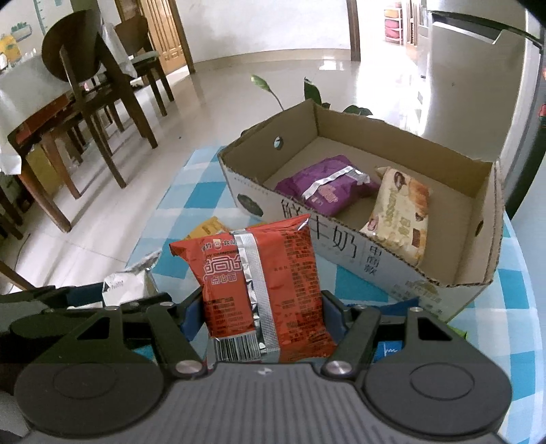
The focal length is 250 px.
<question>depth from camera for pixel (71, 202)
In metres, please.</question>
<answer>1.011 m</answer>
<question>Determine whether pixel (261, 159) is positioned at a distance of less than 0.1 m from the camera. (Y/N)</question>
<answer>N</answer>
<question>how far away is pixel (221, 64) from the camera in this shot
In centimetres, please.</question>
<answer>217.7 cm</answer>
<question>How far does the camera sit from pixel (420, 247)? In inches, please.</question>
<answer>7.7 in</answer>
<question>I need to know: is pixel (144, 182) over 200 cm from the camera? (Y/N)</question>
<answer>N</answer>
